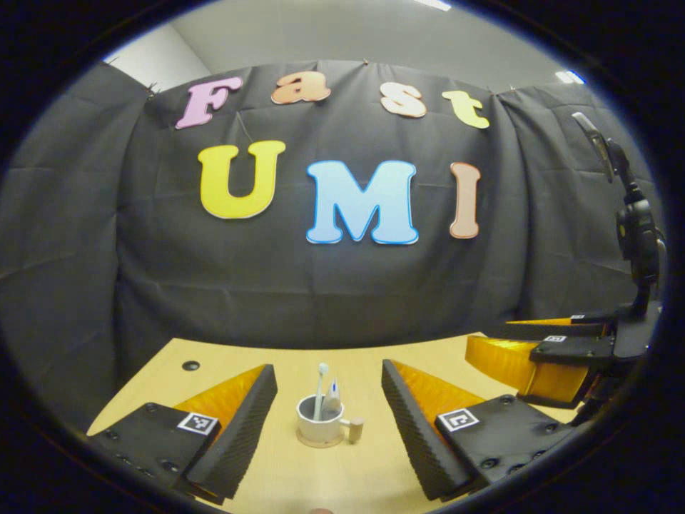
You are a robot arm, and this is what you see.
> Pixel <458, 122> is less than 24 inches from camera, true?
no
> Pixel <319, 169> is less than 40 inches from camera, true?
yes
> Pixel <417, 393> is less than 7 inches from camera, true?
yes
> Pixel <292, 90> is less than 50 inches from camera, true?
yes
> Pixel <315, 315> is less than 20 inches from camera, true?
no
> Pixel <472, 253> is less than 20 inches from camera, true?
no
